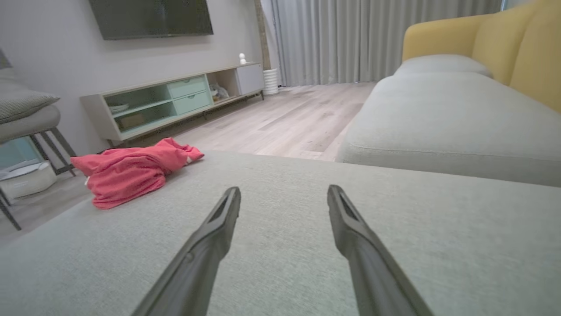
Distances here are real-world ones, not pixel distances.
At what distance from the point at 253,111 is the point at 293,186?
2376mm

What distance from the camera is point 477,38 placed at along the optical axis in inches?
70.92

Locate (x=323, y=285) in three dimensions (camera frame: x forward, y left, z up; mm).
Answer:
(184, -37, -93)

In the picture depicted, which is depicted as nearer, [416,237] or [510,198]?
[416,237]

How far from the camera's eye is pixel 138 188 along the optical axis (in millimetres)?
379

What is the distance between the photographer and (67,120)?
1625mm

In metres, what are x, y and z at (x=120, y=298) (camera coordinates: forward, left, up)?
(0.208, 0.159, -0.121)

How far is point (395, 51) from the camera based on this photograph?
2922 mm

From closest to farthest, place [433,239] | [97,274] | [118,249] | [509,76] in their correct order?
[433,239] → [97,274] → [118,249] → [509,76]

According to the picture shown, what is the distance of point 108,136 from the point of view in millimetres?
1743

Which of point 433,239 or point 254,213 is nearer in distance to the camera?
point 433,239

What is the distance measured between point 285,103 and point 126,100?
165.7 centimetres

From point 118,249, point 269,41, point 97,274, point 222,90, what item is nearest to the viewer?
point 97,274

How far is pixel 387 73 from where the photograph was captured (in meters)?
3.08

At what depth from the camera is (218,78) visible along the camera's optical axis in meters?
2.73

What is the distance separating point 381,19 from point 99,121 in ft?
11.33

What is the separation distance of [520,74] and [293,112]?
1.64m

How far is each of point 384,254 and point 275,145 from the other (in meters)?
1.50

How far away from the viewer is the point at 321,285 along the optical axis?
0.18m

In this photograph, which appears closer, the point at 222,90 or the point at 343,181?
the point at 343,181

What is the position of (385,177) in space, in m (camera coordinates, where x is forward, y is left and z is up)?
(0.325, -0.157, -0.003)

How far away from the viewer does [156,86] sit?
1.99 m

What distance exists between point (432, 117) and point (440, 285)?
1.745 feet
